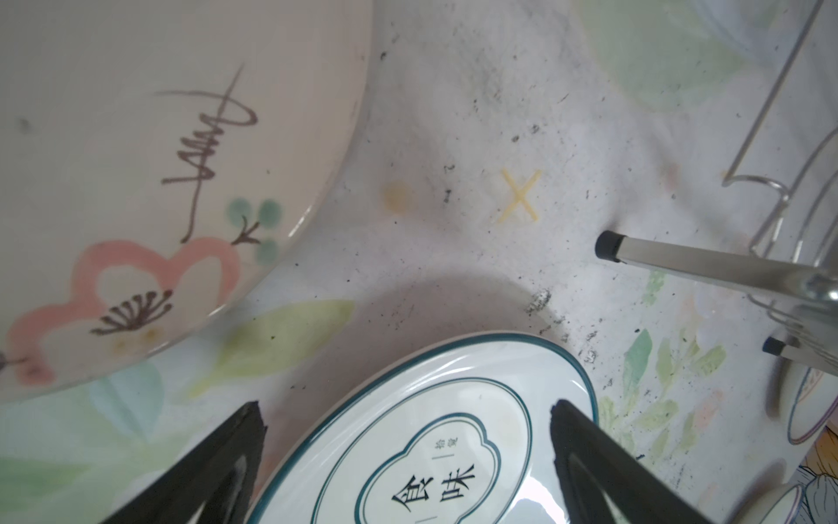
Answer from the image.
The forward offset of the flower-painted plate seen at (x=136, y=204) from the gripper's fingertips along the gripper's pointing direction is 2.1 cm.
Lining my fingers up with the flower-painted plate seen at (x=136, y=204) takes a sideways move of 7.7 cm to the left.
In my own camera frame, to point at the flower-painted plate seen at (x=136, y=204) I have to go up.
